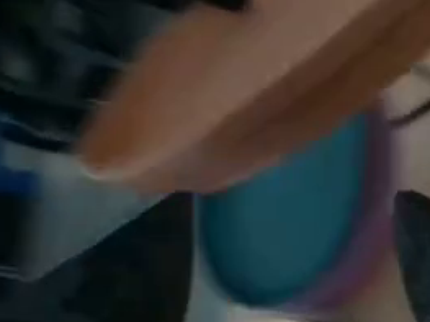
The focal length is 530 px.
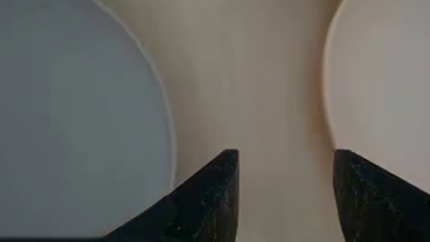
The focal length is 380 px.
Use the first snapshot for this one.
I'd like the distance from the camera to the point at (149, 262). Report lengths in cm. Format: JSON {"value_cm": 8}
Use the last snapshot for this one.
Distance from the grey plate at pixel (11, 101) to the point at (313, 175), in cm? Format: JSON {"value_cm": 16}
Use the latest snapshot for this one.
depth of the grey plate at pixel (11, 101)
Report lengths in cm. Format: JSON {"value_cm": 19}
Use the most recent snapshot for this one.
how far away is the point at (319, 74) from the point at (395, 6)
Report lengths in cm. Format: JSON {"value_cm": 7}
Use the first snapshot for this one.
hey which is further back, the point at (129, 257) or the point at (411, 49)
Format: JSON {"value": "point at (411, 49)"}
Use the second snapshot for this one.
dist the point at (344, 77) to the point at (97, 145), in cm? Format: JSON {"value_cm": 14}
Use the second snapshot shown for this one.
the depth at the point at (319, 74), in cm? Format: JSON {"value_cm": 21}
